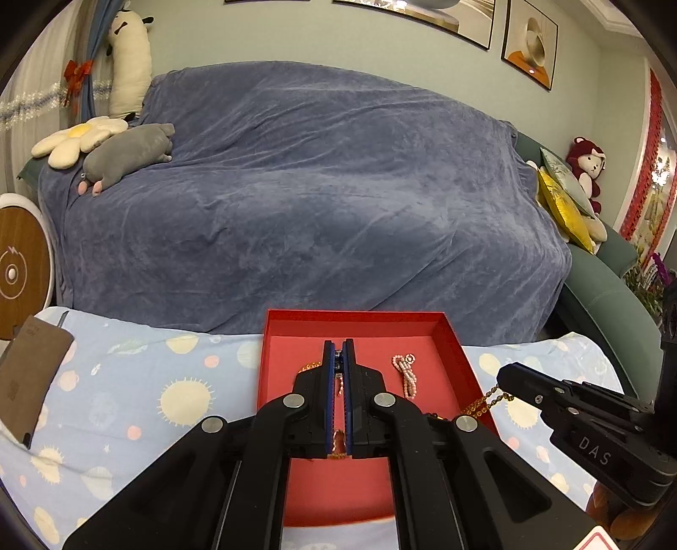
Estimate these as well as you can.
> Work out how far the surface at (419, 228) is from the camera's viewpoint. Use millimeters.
729 mm
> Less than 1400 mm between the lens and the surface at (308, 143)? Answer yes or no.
yes
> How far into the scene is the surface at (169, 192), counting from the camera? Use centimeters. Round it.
63 cm
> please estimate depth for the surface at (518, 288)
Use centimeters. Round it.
82 cm
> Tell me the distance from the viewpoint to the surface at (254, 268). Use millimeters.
699 mm
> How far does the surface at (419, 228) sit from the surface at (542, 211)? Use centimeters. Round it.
85 cm
